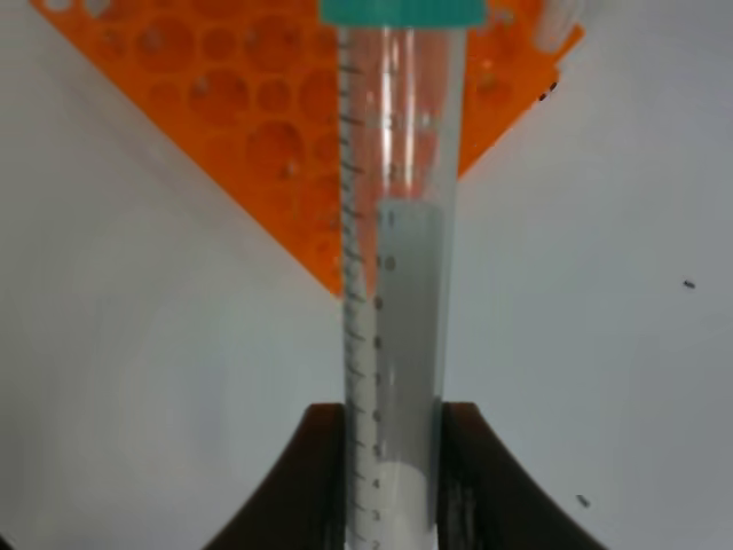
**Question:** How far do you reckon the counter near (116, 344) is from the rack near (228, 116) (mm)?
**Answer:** 127

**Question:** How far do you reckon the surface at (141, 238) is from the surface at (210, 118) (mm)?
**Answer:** 72

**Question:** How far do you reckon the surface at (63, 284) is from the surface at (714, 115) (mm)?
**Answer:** 340

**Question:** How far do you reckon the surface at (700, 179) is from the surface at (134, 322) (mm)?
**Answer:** 293

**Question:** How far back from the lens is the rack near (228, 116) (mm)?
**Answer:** 339

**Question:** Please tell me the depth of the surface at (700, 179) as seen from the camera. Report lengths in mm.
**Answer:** 353

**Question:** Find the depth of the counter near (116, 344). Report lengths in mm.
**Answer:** 354

